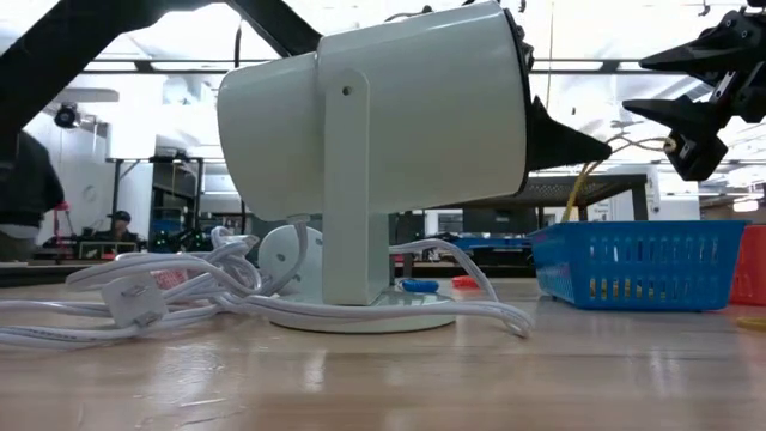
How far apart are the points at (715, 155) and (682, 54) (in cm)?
10.5
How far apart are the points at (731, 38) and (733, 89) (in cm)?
4.7
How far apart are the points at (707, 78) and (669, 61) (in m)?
0.11
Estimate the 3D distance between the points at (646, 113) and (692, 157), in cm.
8.8
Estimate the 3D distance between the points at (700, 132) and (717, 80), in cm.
7.8
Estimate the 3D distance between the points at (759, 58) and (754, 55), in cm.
0.4
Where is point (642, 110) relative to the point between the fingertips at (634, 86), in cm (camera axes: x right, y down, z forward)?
1.1, 2.0, 0.7
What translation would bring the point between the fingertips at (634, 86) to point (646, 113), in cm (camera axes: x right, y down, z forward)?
1.6, 2.2, 0.7
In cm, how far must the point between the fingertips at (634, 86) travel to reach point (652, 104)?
3.1
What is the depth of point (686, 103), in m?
0.38
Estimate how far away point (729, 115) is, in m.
0.35
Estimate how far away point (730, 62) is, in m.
0.31
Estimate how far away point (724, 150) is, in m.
0.37
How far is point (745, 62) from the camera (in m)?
0.31
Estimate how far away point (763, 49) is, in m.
0.30
